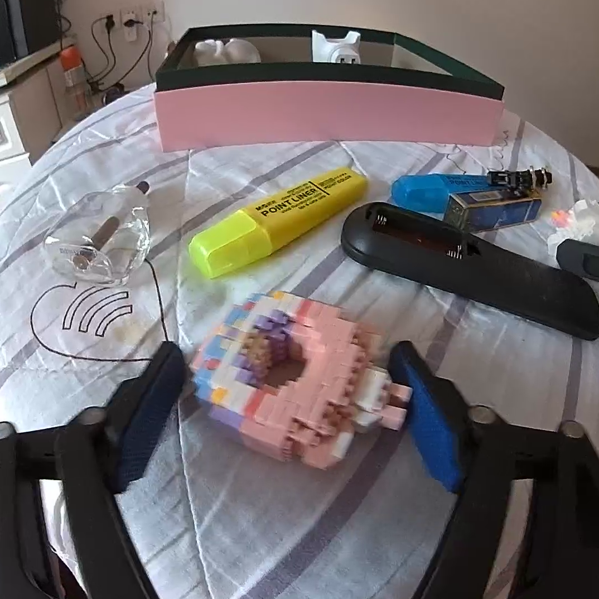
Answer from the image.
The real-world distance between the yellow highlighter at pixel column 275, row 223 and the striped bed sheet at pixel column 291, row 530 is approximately one hundred twenty millimetres.
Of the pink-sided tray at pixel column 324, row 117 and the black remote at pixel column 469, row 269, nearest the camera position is the black remote.
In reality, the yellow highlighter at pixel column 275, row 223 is twenty-five millimetres wide.
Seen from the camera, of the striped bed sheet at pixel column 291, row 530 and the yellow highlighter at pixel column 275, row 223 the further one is the yellow highlighter.
